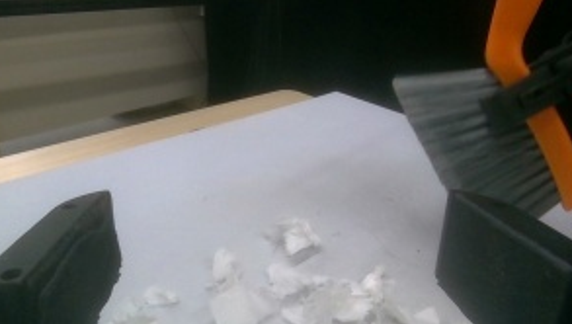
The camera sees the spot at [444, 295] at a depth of 0.300 m.
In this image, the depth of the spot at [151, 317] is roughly 0.249 m.
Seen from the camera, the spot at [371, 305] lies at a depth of 0.278 m.
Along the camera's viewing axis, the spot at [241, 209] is 0.369 m out.
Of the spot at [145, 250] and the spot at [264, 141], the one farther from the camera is the spot at [264, 141].
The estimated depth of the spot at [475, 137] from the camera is 0.286 m.
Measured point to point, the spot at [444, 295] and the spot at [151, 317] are 0.198 m apart.
